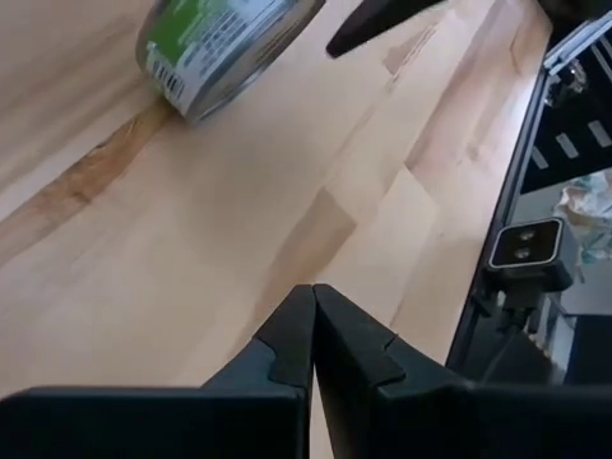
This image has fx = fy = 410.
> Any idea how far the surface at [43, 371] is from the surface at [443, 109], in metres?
0.326 metres.
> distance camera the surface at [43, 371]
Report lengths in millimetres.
139 millimetres.
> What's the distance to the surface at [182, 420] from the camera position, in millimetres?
34 millimetres.
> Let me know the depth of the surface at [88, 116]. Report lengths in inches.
6.7 inches.
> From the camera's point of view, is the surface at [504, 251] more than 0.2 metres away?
Yes.
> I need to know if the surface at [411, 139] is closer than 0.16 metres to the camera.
No.
